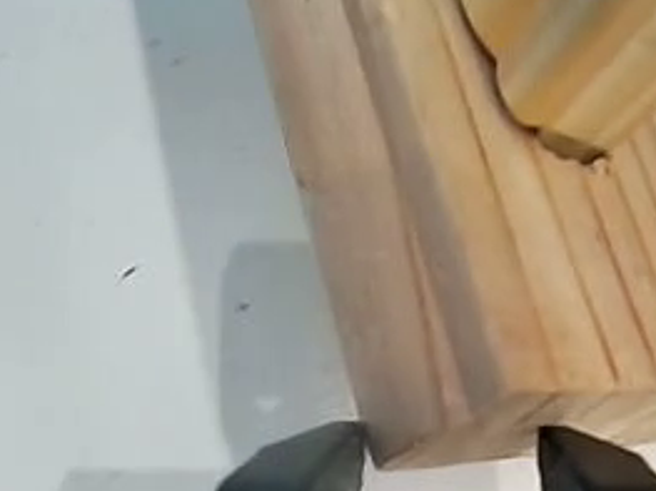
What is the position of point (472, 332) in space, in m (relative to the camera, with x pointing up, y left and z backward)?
(-0.011, -0.018, -0.093)

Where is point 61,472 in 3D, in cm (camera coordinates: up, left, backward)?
(-4.7, 5.4, -16.5)

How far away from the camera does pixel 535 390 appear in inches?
3.44

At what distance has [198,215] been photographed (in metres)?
0.19

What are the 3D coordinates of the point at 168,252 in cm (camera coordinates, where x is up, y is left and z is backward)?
(-0.3, 3.5, -18.7)

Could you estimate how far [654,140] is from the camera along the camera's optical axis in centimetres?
12.4

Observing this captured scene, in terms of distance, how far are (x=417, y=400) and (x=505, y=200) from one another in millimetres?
29

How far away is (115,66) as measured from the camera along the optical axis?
21.2 centimetres

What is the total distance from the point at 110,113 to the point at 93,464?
0.09m

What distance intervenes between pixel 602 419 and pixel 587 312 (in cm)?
1.9

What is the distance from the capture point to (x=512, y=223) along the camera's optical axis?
101 millimetres

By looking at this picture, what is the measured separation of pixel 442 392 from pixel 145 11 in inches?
6.13

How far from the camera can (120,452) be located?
165 millimetres

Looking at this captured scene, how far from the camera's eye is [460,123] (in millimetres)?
108

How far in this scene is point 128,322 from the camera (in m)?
0.18

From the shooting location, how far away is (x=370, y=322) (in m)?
0.11
